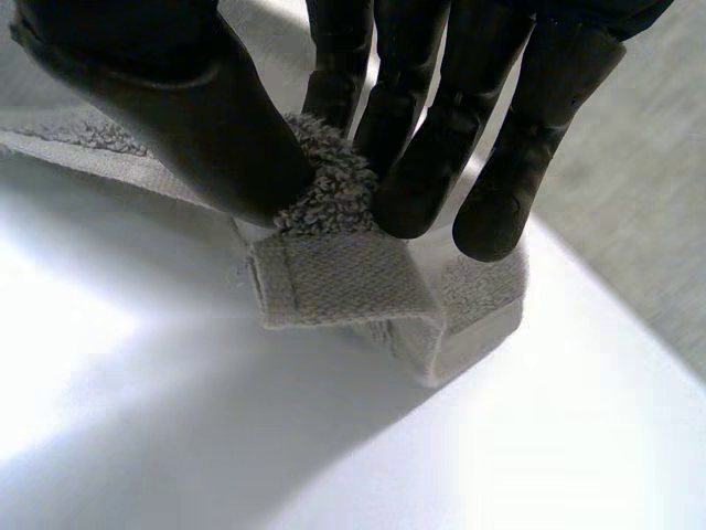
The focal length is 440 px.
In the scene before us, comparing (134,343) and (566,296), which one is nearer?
(134,343)

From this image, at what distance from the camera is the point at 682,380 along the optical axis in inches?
18.64

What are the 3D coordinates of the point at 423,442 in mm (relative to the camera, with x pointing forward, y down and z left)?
(219, 92, -37)

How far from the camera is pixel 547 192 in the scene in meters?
0.565

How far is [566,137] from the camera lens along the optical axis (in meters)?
0.538

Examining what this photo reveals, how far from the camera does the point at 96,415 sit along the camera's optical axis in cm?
15.1

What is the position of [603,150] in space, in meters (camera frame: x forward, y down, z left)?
(0.518, -0.133, -0.306)

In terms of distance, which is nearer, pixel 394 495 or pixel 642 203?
pixel 394 495

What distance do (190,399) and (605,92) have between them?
55.4 cm

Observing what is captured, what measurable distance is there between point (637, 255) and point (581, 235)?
2.55 inches

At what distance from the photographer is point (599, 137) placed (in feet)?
1.696

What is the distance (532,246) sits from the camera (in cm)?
49.4

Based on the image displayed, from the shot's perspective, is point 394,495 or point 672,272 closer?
point 394,495

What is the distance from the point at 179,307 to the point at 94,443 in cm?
6.6

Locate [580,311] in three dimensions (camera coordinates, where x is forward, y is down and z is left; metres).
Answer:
(0.441, 0.052, -0.237)

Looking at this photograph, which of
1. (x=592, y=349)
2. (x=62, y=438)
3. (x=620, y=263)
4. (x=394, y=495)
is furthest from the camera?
(x=620, y=263)

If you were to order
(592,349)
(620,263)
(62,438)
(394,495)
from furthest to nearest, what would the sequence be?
(620,263) → (592,349) → (394,495) → (62,438)

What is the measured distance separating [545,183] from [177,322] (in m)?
0.516

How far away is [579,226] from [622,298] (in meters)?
0.102

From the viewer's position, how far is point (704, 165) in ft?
1.520

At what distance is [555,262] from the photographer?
1.650 ft

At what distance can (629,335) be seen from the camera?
474mm

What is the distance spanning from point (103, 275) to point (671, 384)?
0.529 meters
